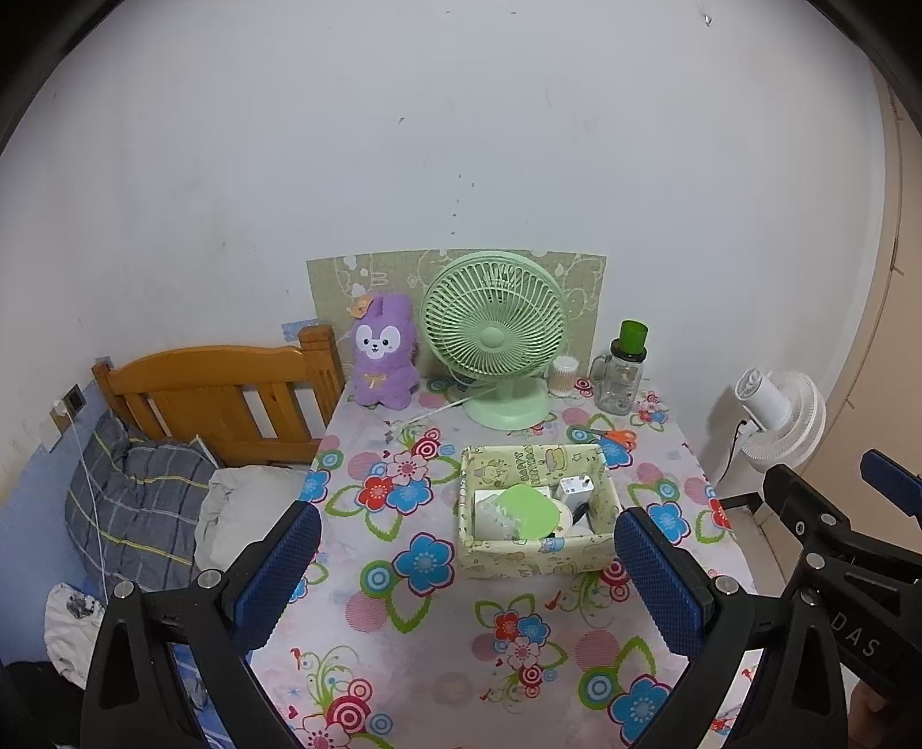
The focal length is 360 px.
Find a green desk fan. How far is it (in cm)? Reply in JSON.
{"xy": [494, 313], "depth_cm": 46.6}
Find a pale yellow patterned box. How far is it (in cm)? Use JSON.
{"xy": [504, 466], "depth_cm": 49.5}
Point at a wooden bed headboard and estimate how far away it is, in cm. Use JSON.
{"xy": [193, 386], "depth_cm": 74.8}
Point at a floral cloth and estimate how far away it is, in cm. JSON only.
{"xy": [389, 649], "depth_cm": 34.4}
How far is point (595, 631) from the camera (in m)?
0.35
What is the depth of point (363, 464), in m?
0.59
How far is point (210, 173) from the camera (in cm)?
46.7
